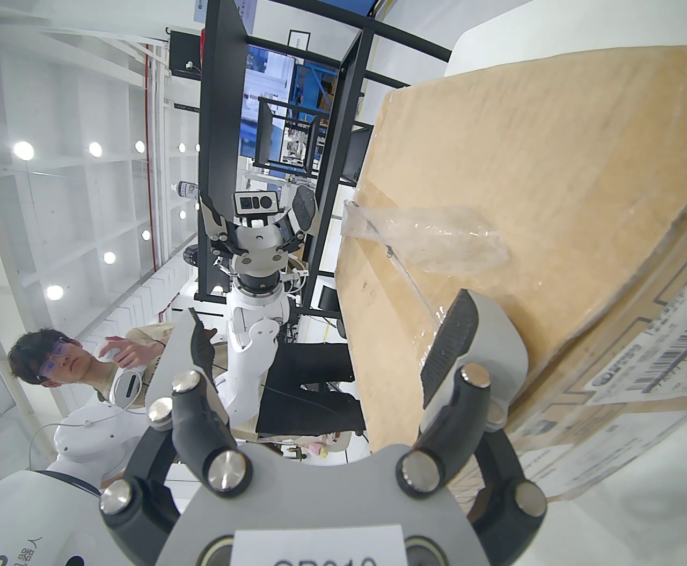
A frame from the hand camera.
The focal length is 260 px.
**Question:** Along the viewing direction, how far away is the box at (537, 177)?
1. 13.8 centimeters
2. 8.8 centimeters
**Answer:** 2

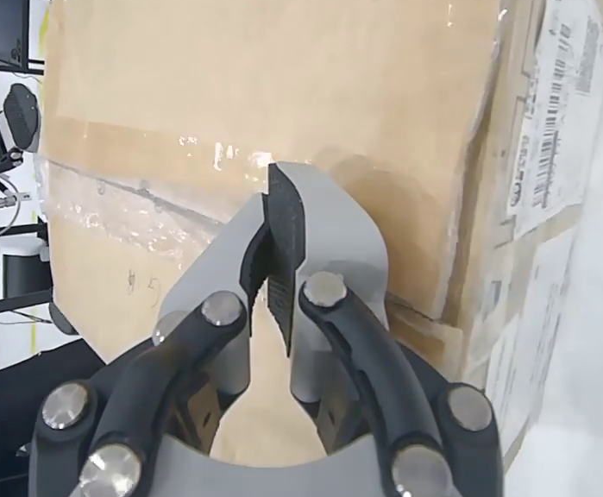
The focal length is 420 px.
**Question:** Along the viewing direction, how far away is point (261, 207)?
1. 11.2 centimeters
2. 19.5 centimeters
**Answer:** 1

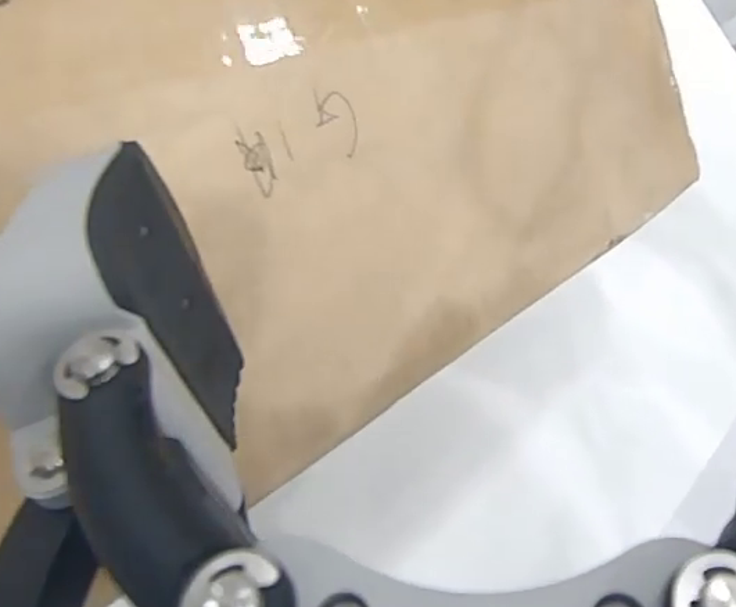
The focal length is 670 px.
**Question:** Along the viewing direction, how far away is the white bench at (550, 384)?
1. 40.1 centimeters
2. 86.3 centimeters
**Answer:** 1

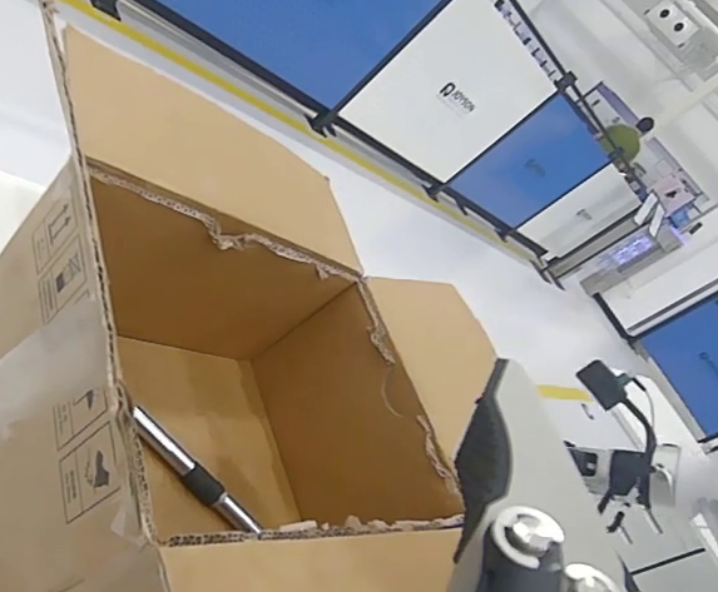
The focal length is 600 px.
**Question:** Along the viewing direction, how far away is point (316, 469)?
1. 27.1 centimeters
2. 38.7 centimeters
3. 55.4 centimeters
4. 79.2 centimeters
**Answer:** 3

